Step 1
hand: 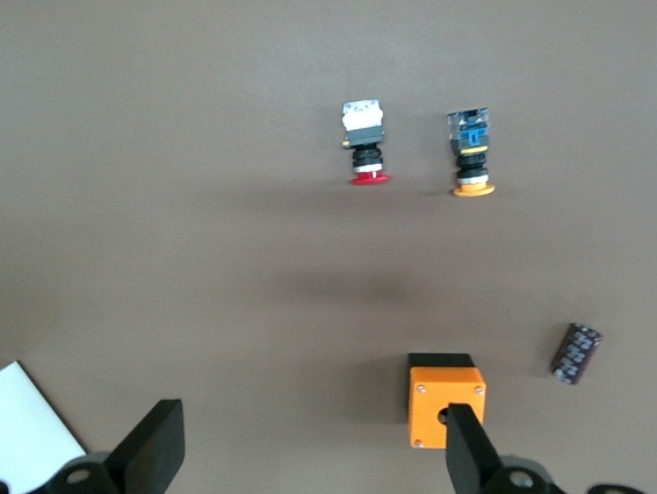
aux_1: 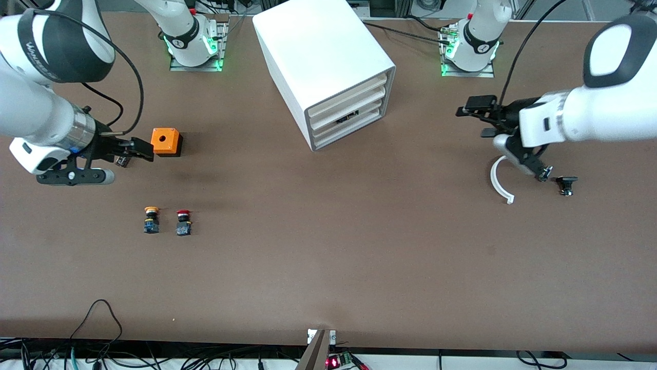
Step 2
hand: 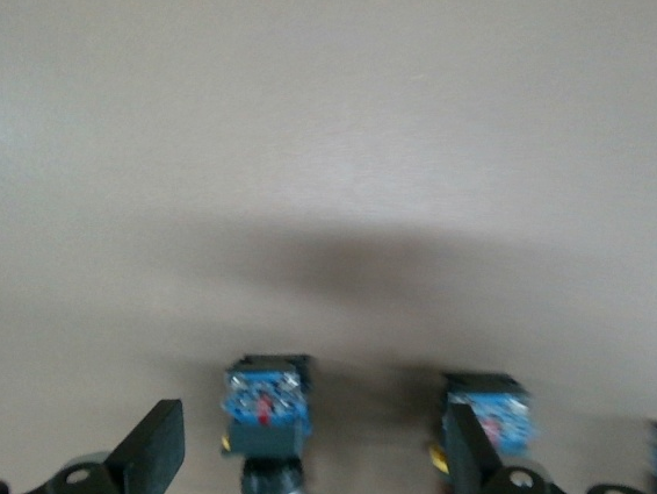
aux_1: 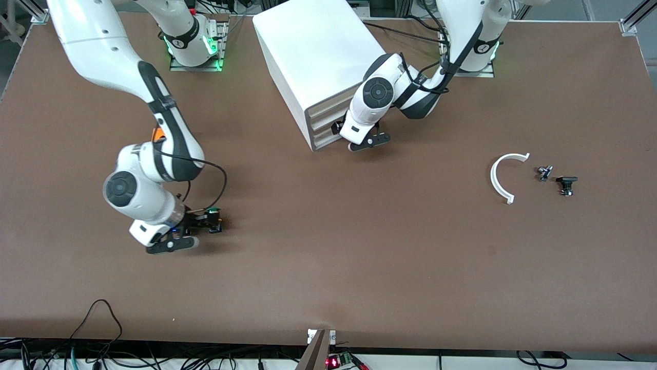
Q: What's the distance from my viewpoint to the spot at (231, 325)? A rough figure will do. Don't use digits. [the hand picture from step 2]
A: two hundred twenty-nine millimetres
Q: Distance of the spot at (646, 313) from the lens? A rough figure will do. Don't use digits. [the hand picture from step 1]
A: four hundred seventy-five millimetres
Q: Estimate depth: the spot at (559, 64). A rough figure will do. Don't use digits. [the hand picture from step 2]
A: two hundred two millimetres
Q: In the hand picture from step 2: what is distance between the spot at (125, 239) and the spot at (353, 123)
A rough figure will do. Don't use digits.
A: one hundred twenty-eight millimetres
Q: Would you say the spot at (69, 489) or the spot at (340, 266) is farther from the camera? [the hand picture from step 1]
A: the spot at (340, 266)
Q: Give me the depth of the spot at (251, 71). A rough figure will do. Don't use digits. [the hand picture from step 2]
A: two hundred eighteen millimetres
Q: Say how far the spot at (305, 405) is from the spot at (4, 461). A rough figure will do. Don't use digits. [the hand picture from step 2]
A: one hundred seventy-three millimetres
